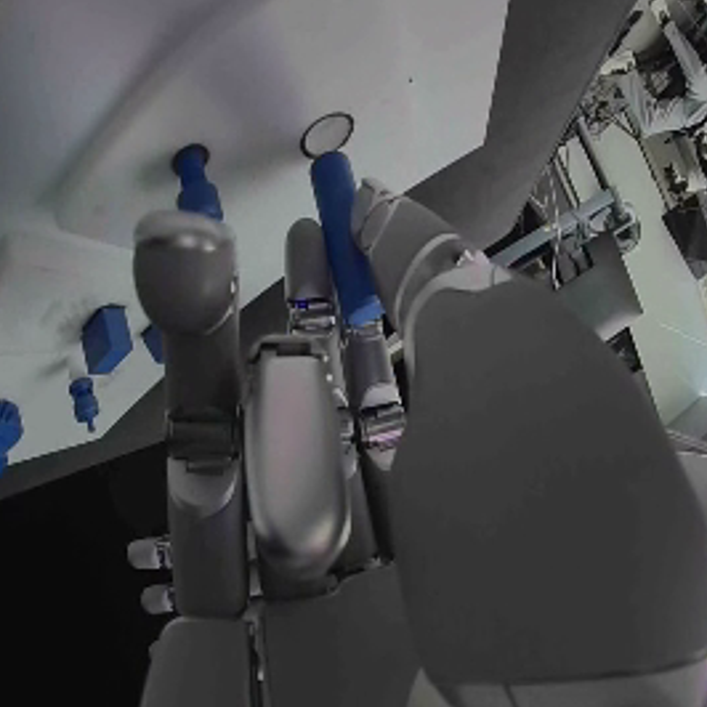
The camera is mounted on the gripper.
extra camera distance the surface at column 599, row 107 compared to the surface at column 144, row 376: 5.5 ft
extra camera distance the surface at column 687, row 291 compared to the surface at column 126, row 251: 6.8 ft
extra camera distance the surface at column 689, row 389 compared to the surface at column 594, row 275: 3.7 ft
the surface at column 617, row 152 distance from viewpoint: 7.3 ft
